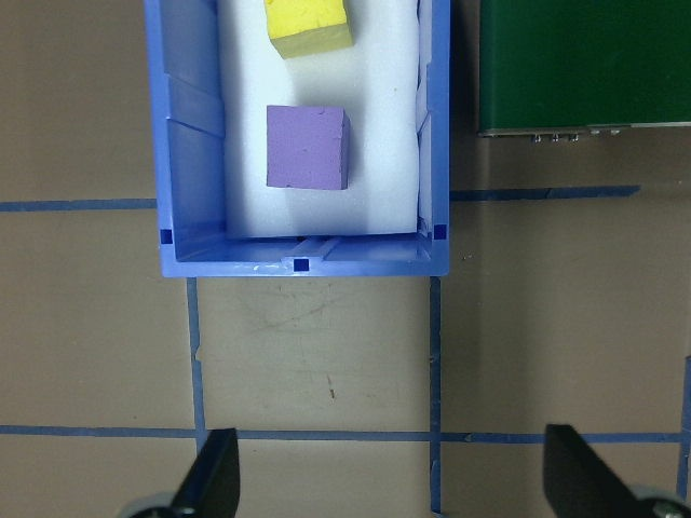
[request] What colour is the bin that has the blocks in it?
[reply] The bin is blue.
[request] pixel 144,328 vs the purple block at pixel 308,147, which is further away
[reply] pixel 144,328
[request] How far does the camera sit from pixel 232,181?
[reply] approx. 44.6 centimeters
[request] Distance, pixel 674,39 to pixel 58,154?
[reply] approx. 54.3 centimeters
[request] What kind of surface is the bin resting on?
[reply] A brown surface marked with tape lines
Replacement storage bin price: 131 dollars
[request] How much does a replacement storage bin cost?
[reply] A replacement storage bin costs 131 dollars.
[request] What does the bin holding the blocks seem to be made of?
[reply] Plastic
